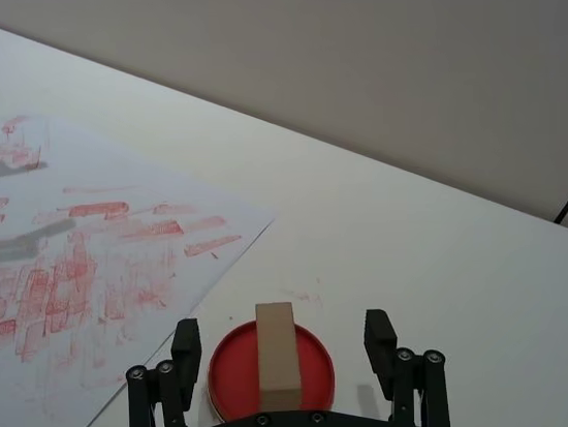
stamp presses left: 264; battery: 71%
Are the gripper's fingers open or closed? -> Open
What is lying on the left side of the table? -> A sheet of paper with red marks
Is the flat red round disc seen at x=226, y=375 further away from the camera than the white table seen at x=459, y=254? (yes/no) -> No.
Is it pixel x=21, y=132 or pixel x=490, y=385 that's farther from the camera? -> Pixel x=21, y=132.
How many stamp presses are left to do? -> There are 264 stamp presses left to do.
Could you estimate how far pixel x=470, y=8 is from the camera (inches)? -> 12.5 in.
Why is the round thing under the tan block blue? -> The round thing under the tan block is red, not blue.
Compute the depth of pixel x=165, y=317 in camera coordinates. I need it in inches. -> 9.0 in.
